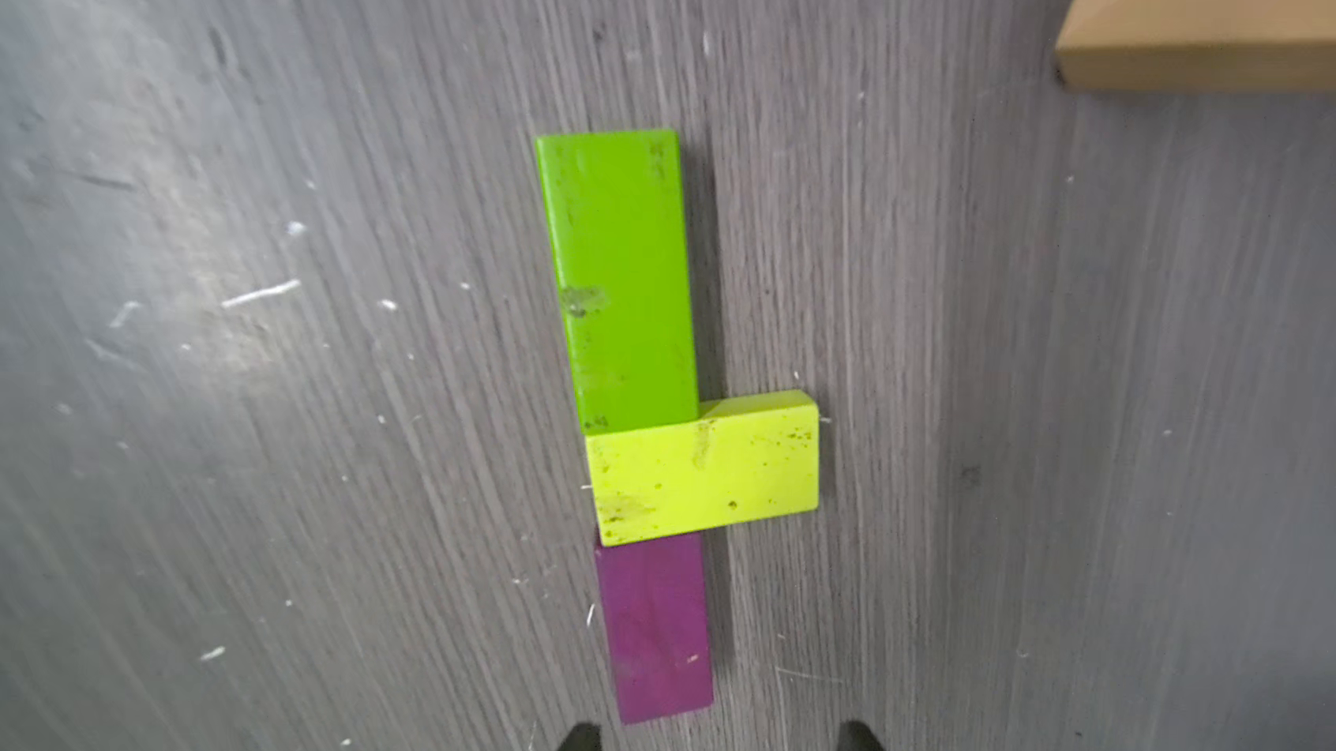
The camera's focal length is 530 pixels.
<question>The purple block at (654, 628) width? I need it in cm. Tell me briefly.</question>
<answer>Edge to edge, the purple block at (654, 628) spans 3 cm.</answer>
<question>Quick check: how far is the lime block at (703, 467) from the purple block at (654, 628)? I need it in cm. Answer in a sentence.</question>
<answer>A straight line from the lime block at (703, 467) to the purple block at (654, 628) would be 5 cm long.</answer>
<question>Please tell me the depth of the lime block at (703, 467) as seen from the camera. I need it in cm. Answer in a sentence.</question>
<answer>The estimated depth of the lime block at (703, 467) from the camera is 14 cm.</answer>
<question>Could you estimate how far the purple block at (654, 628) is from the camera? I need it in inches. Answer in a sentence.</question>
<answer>The distance between the lens and the purple block at (654, 628) is 6 in.</answer>
